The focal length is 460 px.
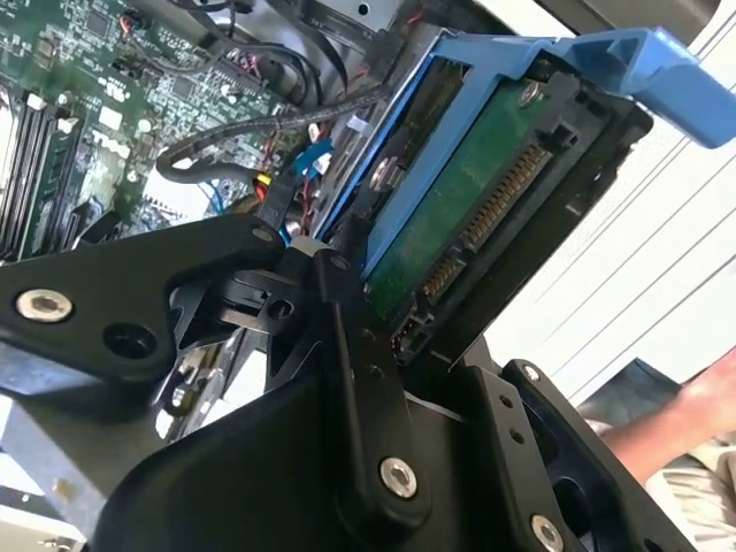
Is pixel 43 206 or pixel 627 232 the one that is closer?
pixel 43 206

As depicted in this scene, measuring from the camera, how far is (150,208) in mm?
349

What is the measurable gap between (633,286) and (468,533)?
406 millimetres

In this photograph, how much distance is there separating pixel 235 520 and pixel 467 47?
13.4cm

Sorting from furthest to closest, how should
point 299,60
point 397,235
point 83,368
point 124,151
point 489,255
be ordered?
point 124,151 > point 299,60 > point 397,235 > point 489,255 > point 83,368

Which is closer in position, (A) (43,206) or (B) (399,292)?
(B) (399,292)

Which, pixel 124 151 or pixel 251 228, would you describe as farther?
pixel 124 151

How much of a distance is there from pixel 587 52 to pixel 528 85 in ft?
0.042

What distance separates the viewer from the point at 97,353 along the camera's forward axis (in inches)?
2.48

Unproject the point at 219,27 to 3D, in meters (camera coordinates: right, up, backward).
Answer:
(-0.095, 0.159, -0.290)

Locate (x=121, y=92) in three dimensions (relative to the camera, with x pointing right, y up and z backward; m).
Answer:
(-0.167, 0.123, -0.307)

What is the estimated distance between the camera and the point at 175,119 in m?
0.316

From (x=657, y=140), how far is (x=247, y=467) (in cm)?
38.3

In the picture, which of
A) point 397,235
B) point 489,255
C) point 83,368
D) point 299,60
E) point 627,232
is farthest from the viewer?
point 627,232

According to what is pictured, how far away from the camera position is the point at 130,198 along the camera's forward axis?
1.134ft

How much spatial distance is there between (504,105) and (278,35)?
243 mm

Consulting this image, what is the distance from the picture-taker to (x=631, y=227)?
1.232 feet

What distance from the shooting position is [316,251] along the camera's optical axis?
0.389 feet

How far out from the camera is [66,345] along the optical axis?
0.062 meters

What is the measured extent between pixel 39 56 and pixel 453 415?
0.353 m

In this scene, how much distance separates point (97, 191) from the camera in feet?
1.123

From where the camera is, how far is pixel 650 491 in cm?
65.4

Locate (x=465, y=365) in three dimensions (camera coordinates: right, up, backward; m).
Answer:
(0.024, -0.022, -0.111)
